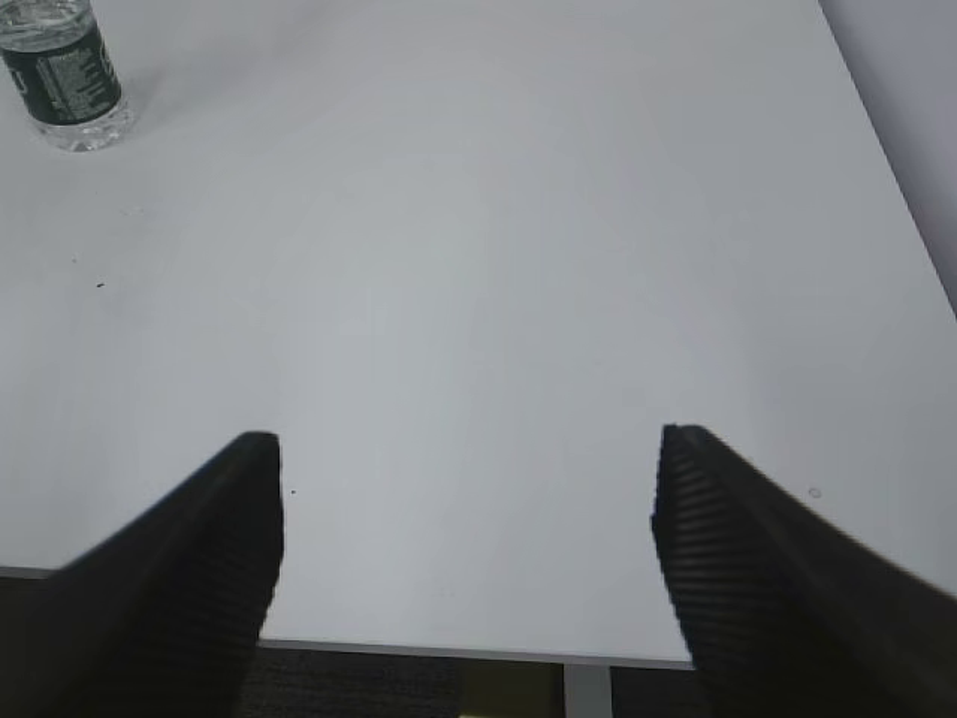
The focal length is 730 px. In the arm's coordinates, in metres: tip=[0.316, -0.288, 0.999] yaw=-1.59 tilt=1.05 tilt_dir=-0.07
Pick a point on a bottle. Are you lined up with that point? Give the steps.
Bottle: at (51, 44)
Where the gripper would land if it went straight down: (415, 715)
Error right in the image ≈ -0.224 m
Error up in the image ≈ 0.340 m
Image right, in the arm's axes = (cos(yaw), sin(yaw)) = (cos(-1.59), sin(-1.59)) = (-0.019, -1.000)
Image up, in the arm's axes = (-sin(yaw), cos(yaw)) = (1.000, -0.019)
Move = error right × image right + error up × image up = -0.224 × (-0.019, -1.000) + 0.340 × (1.000, -0.019) = (0.344, 0.218) m
New position = tip + move = (0.316, -0.288) + (0.344, 0.218) = (0.660, -0.070) m
Distance to move = √(0.344² + 0.218²) = 0.407 m
Lined up (within 0.02 m)? 0.407 ≥ 0.02, so no
